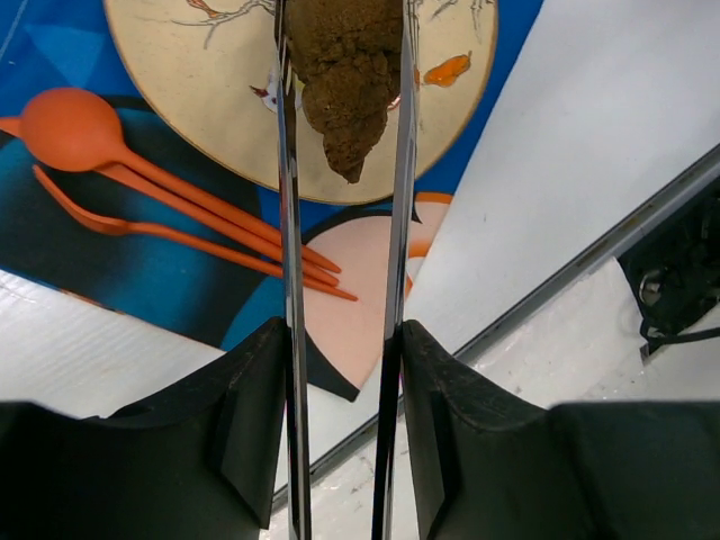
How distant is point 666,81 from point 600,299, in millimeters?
The distance is about 172 millimeters.
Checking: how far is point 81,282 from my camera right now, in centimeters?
Approximately 22.5 centimeters.
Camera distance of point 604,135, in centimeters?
I'd estimate 32.0 centimeters.
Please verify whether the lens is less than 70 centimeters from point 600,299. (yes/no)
Yes
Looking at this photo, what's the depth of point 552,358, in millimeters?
About 332 millimeters from the camera.
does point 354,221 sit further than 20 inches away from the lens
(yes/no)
No
